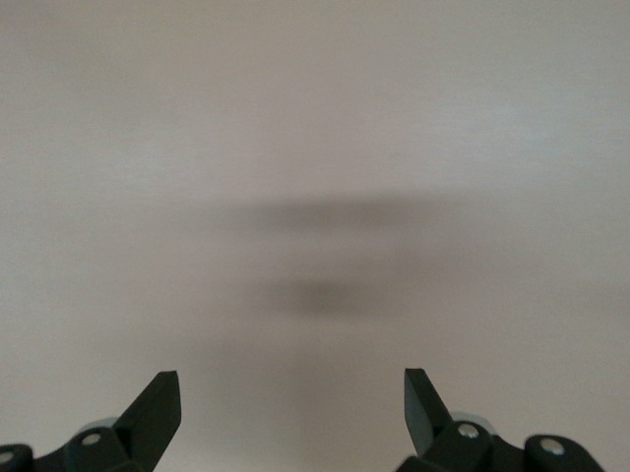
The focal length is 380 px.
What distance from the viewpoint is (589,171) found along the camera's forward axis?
0.30m

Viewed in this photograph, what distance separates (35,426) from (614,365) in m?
0.71

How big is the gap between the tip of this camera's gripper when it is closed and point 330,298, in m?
0.22

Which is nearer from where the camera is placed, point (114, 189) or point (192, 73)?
point (192, 73)

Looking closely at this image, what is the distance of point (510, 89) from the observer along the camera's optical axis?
306 mm

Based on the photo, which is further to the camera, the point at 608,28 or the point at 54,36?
the point at 54,36

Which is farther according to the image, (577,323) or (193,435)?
(193,435)

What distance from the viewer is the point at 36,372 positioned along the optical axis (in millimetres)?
527

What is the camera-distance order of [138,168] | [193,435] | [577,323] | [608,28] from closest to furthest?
[608,28], [577,323], [138,168], [193,435]

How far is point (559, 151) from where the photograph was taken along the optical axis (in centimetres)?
30.2

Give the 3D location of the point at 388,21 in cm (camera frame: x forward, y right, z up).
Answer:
(32.5, 6.1, 18.6)

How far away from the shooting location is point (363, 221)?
0.36 m

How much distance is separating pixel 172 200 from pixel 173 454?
32.1cm

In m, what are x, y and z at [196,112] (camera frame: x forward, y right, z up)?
(0.394, -0.125, 0.130)

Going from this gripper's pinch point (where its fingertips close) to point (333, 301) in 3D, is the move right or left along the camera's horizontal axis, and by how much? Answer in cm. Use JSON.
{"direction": "right", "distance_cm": 2.7}

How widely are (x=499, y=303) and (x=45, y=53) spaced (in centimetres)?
56.0

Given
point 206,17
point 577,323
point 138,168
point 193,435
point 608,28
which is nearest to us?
point 608,28

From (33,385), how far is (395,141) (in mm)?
588

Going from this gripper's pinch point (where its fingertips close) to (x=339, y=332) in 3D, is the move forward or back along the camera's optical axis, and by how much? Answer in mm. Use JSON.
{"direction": "forward", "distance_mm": 219}

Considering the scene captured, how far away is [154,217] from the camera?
1.408 ft

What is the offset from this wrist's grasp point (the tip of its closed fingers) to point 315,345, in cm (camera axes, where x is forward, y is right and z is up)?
(22.9, 0.9, -5.2)

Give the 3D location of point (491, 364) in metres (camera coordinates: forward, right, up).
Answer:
(0.343, 0.158, -0.115)

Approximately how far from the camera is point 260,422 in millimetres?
428

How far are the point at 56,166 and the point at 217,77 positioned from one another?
0.24m

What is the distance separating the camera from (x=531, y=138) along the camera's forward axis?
0.31 m

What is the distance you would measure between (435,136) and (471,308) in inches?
6.15

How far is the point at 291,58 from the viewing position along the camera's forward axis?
35.5cm
